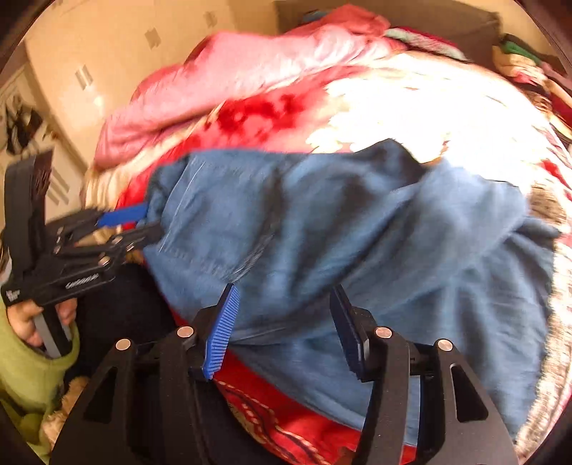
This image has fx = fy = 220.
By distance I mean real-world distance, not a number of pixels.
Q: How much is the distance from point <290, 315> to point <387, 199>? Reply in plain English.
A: Point <387, 199> lies at a distance from point <290, 315> of about 0.105 meters.
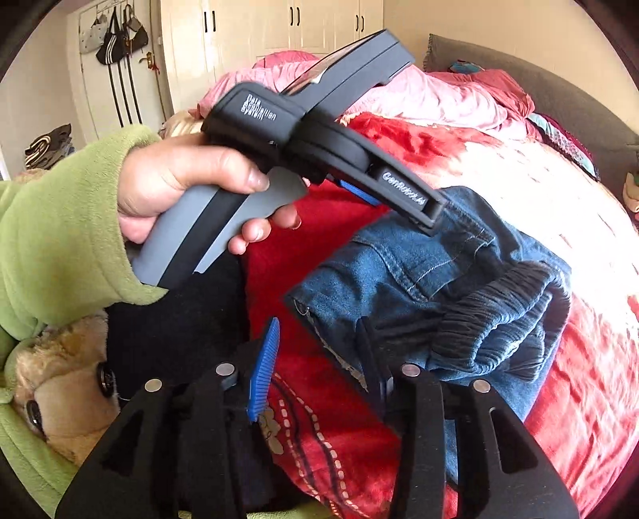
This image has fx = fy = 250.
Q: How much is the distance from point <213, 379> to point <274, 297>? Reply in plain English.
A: Point <274, 297> lies at a distance from point <213, 379> of about 0.124 meters.
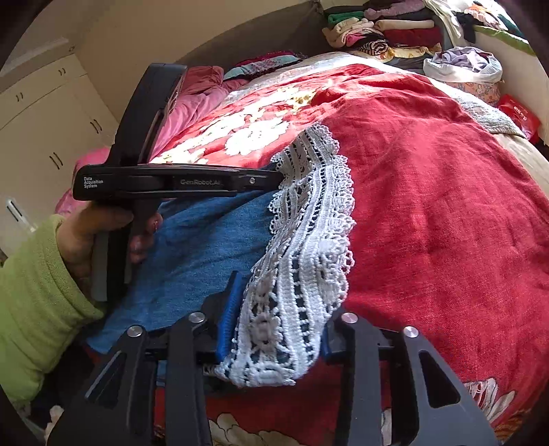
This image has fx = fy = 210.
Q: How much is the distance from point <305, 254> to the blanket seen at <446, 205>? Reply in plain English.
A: The blanket seen at <446, 205> lies at a distance from point <305, 254> of about 0.100 meters.
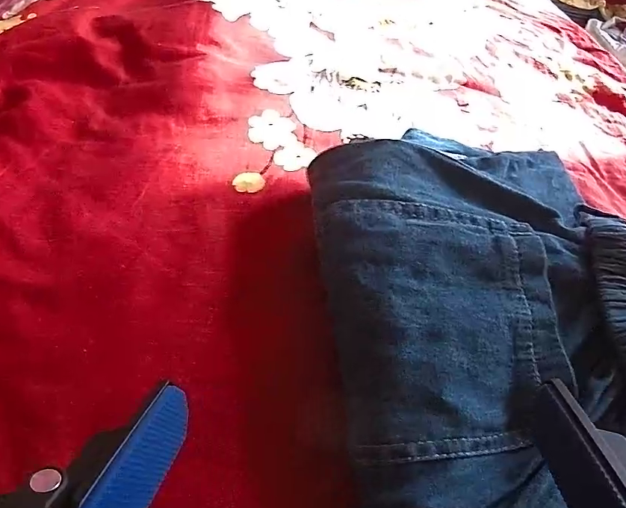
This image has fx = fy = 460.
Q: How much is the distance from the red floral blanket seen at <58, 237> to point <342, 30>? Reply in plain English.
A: Point <342, 30> lies at a distance from the red floral blanket seen at <58, 237> of about 0.291 meters.
